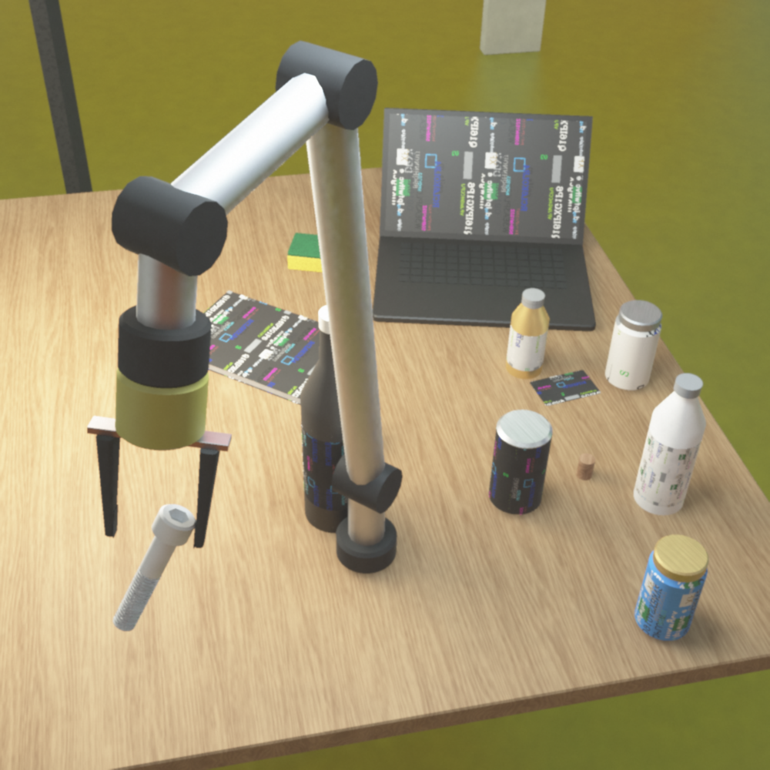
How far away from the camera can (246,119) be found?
783 millimetres

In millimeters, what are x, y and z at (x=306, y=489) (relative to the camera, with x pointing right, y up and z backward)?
(-92, -123, -1266)

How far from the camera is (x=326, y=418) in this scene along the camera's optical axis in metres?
1.168

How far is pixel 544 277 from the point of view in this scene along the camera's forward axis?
168.8 centimetres

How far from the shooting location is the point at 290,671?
3.733 ft

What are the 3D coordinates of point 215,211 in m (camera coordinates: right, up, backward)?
(-0.116, 0.119, -0.733)

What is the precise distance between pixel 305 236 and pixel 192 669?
0.806 m

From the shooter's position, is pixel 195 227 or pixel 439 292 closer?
pixel 195 227

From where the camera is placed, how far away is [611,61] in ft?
14.565

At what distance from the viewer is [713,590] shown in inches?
48.55

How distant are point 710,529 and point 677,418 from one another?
0.167 m

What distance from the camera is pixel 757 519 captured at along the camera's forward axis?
51.94 inches

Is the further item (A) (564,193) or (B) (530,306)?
(A) (564,193)

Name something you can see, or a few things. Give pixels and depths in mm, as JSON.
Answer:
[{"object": "cylinder", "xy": [585, 467], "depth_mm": 1350}, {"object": "card", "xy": [564, 387], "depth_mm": 1502}]

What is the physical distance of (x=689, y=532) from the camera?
130.0cm

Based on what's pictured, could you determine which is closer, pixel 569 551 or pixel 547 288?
pixel 569 551

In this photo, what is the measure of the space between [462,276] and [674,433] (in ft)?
1.790

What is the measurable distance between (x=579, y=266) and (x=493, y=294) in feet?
0.540
